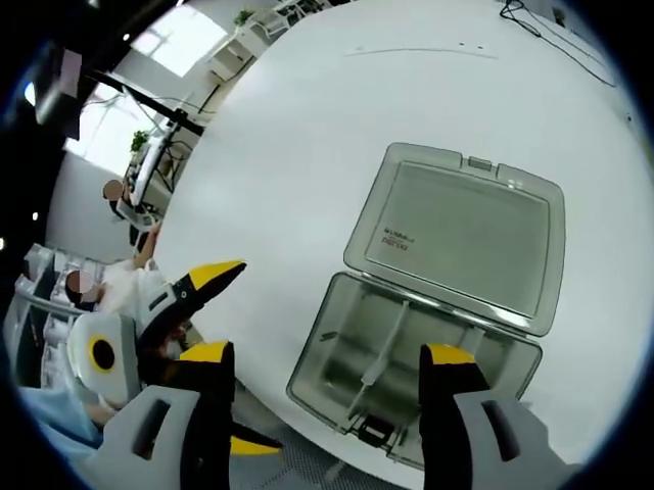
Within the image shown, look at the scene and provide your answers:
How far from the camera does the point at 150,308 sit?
0.134 m

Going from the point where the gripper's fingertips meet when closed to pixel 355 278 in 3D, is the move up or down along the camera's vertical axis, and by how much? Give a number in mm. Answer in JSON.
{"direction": "up", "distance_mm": 42}

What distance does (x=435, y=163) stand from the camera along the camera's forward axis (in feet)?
0.489

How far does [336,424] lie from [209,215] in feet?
1.210

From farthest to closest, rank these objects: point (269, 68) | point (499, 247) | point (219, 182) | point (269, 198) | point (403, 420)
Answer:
point (269, 68), point (219, 182), point (269, 198), point (403, 420), point (499, 247)

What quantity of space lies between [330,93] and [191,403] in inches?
15.18

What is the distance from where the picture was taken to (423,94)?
0.640 ft

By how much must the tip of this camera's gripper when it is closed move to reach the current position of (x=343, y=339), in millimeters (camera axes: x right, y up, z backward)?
(10, -19, -57)

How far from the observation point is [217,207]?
341mm

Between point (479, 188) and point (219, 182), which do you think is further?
point (219, 182)

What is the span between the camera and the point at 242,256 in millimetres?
274

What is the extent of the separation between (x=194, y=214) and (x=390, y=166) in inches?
15.62

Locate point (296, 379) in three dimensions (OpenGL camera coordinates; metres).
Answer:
(-0.025, -0.103, -0.149)

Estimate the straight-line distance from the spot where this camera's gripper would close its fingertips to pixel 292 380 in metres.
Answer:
0.058

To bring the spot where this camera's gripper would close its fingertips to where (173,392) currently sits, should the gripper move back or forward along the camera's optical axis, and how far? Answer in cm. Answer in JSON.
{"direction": "back", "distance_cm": 4.9}

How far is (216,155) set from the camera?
1.330 feet

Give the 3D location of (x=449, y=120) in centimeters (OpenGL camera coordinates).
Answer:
(13.0, 13.8, -17.5)

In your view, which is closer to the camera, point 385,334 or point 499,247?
point 499,247

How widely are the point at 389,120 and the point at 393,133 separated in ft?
0.070

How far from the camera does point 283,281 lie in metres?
0.231

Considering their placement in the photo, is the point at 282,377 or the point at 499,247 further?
the point at 282,377

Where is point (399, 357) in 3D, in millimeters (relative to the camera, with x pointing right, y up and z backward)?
(58, -89, -156)

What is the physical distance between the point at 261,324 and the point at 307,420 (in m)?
0.124

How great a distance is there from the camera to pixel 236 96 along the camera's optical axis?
47.6 centimetres

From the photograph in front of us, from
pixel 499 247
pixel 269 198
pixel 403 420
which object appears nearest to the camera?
pixel 499 247

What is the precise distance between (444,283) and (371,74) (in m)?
0.311

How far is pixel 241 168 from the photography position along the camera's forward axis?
32.9cm
